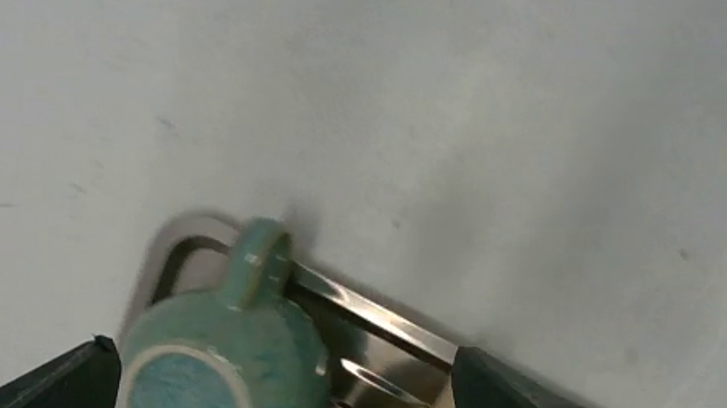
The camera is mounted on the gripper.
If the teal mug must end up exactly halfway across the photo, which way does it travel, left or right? right
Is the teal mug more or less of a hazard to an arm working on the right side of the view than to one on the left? less
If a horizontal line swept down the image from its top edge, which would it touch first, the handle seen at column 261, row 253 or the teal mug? the handle
